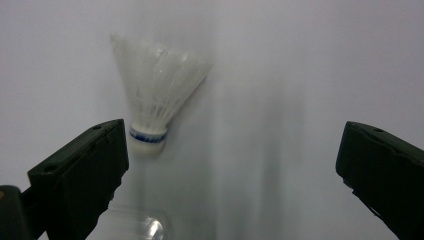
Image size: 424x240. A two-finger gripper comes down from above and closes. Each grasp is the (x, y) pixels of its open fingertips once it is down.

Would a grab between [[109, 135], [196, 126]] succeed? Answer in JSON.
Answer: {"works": true}

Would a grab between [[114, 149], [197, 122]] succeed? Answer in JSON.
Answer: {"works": true}

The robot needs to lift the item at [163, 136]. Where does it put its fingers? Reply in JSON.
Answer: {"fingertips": [[107, 116], [194, 143]]}

